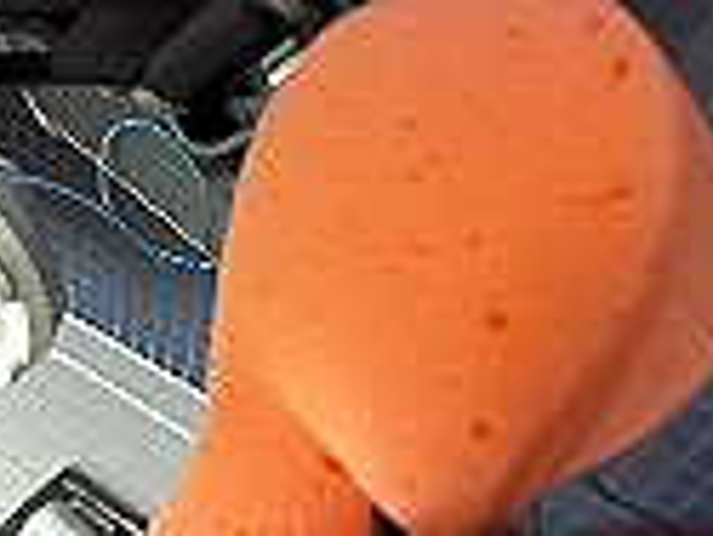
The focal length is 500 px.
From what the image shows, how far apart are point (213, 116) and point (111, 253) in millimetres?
804

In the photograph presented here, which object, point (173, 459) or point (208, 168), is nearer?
point (208, 168)

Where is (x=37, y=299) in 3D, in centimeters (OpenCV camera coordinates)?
(-43.0, 4.2, 64.9)

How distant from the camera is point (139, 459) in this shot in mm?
1133

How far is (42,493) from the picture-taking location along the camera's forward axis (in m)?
1.02

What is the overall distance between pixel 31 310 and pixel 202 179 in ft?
1.13

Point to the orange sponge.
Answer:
[481, 259]

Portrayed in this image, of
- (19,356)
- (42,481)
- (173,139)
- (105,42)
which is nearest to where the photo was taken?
(105,42)

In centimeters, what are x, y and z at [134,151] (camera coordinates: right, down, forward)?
(-24.7, -13.0, 54.2)

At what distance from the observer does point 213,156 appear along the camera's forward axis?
48.7 centimetres

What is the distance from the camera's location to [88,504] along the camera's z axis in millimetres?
1038

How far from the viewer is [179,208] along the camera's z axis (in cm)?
54.5

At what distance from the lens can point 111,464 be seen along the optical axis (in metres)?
1.11

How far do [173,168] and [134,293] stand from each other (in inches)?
30.96

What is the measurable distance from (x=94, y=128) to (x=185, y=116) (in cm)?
14.7

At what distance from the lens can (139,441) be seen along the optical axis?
1167mm

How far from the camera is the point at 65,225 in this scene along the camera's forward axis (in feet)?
3.86

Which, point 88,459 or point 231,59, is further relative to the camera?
point 88,459
